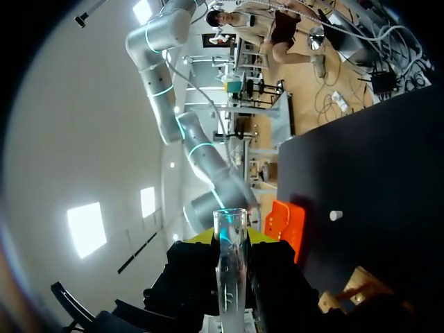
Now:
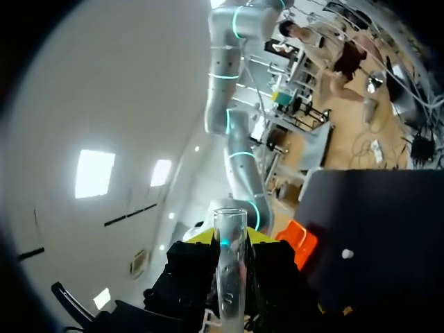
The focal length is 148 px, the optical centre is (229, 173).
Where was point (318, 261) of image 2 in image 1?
[313, 231]
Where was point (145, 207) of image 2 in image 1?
[147, 240]
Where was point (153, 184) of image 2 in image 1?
[145, 215]
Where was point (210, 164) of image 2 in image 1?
[191, 174]
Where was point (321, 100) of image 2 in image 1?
[272, 74]
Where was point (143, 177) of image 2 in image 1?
[133, 212]
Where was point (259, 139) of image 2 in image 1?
[226, 132]
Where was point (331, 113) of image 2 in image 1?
[285, 82]
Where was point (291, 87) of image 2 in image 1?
[239, 73]
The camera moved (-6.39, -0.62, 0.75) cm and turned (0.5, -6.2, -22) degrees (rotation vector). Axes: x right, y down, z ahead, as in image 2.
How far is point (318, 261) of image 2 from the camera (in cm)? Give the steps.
Match in image 1: (313, 231)
Lens distortion: too large to triangulate
Estimated depth: about 31.5 cm
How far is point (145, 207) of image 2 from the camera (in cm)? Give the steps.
Match in image 1: (147, 240)
Lens distortion: too large to triangulate
Estimated depth: about 283.9 cm
